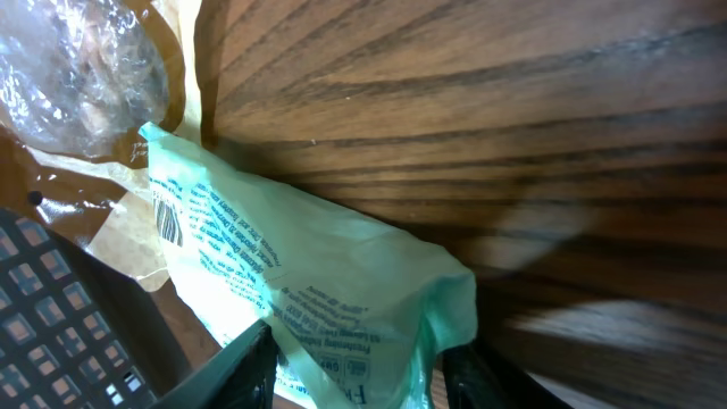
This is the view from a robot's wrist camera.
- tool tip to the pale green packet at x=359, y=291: 2.3 centimetres
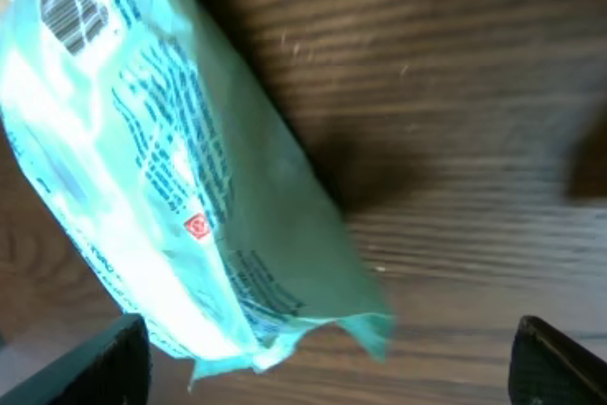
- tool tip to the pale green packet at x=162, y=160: 5.3 centimetres
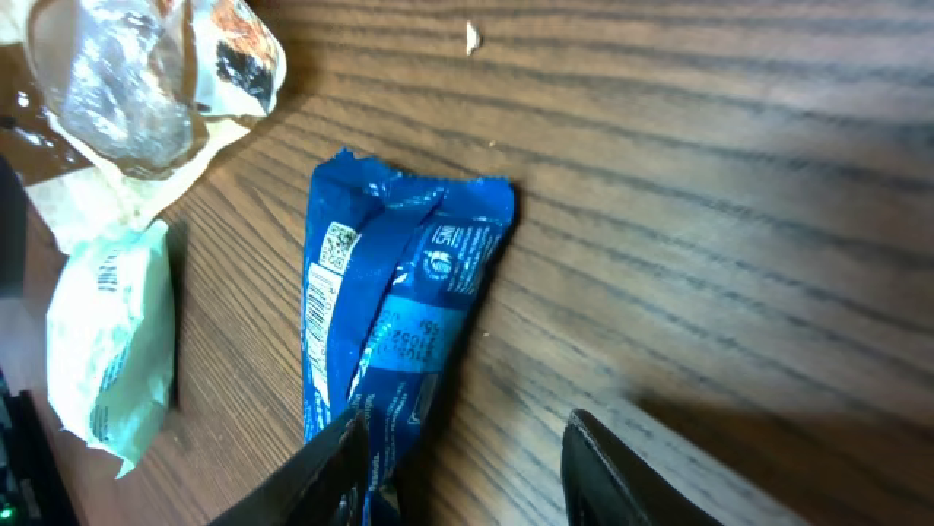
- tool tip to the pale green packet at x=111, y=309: 21.9 centimetres
